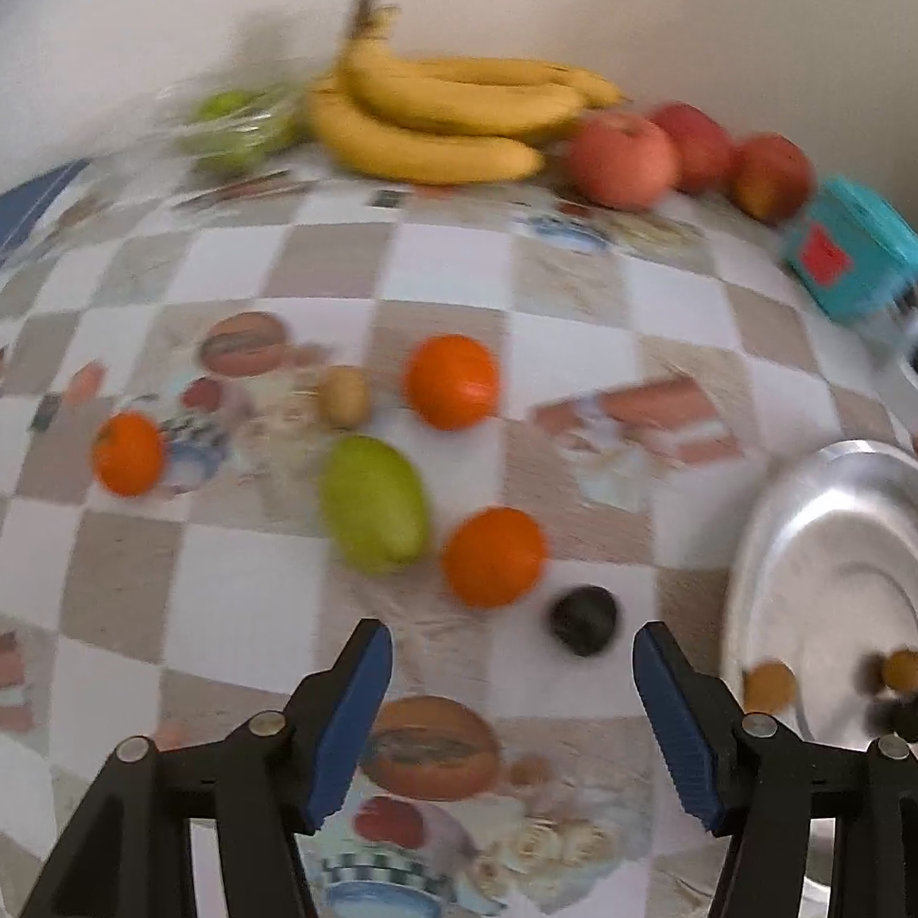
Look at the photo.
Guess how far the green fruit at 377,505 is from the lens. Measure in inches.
6.1 in.
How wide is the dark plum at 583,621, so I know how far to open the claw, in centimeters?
2.7 cm.
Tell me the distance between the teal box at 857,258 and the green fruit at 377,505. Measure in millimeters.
327 mm.
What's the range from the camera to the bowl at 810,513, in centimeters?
20.9 cm.
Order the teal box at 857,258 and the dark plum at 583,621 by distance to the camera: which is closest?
The dark plum.
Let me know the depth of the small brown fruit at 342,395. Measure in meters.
0.183 m.
